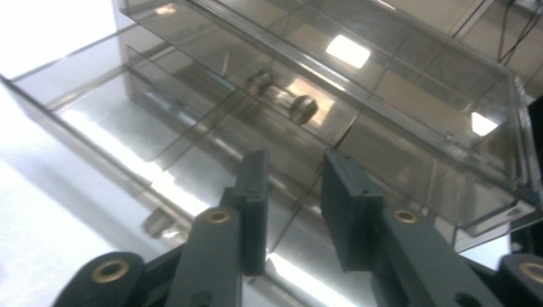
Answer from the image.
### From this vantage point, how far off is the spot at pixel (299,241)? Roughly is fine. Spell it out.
Eighteen centimetres.

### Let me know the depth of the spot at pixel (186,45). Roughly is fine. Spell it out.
Fifteen centimetres.

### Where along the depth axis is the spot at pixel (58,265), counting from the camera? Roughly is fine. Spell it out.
Fourteen centimetres.

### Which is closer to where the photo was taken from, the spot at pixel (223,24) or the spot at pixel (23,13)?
The spot at pixel (223,24).

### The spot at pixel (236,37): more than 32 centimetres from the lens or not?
No.

